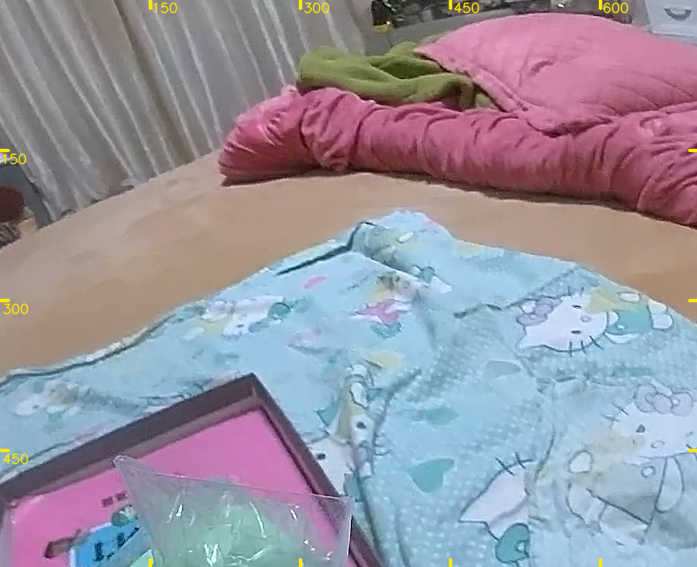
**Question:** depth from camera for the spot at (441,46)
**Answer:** 114.3 cm

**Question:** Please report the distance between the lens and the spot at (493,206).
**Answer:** 71.7 cm

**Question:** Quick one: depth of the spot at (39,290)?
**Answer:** 98.1 cm

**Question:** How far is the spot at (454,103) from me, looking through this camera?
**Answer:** 99.4 cm

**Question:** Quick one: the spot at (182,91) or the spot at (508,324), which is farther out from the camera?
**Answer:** the spot at (182,91)

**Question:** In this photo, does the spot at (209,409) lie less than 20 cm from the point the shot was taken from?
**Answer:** nope

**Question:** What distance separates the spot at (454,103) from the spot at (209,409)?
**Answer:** 78.0 cm

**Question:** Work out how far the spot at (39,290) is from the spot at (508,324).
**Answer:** 89.0 cm

